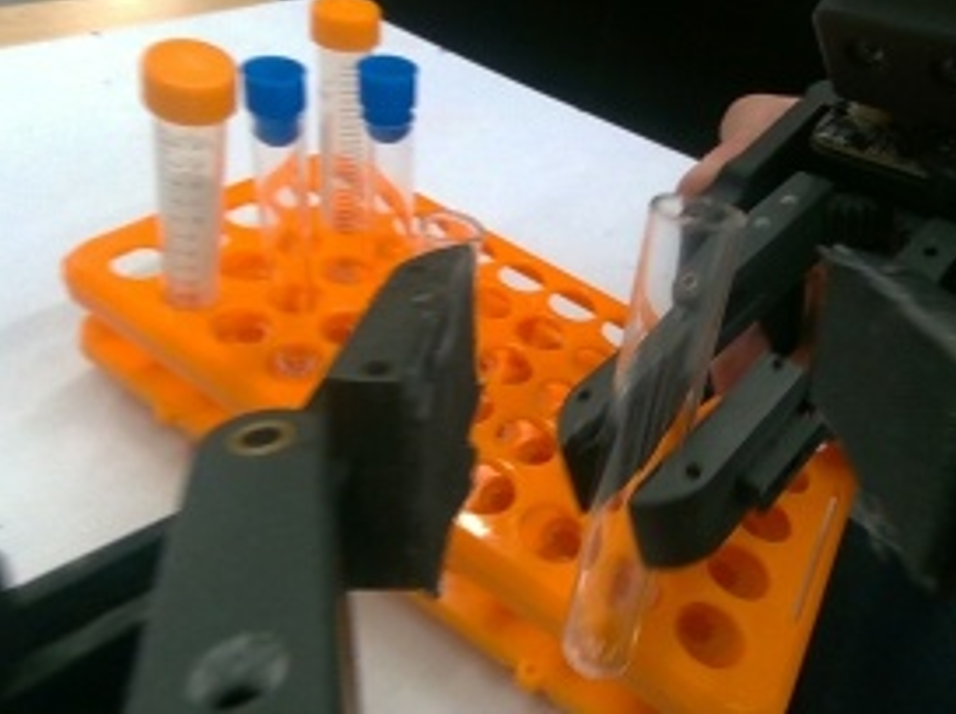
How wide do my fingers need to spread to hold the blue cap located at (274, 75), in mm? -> 13 mm.
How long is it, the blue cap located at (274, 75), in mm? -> 21 mm.
